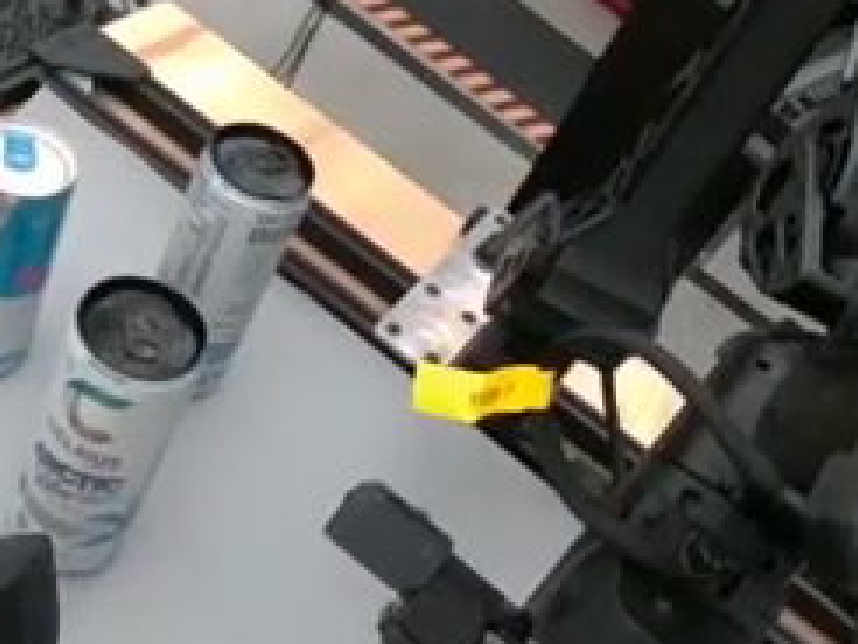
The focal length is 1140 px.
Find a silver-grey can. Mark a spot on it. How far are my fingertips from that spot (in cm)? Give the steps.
Where the fingertips would meet: pixel (450, 600), depth ≈ 11.0 cm
Silver-grey can: pixel (131, 362), depth ≈ 44.7 cm
Forward = object depth - fingertip depth = 44.7 - 11.0 = 33.7 cm
Right of the fingertips ≈ -9.4 cm
Down from the fingertips ≈ -3.5 cm
Distance = sqrt(forward^2 + right^2 + down^2) = sqrt(33.7^2 + (-9.4)^2 + (-3.5)^2) = 35.2 cm
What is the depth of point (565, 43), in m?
2.895
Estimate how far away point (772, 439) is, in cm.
31.3
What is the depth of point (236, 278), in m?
0.569
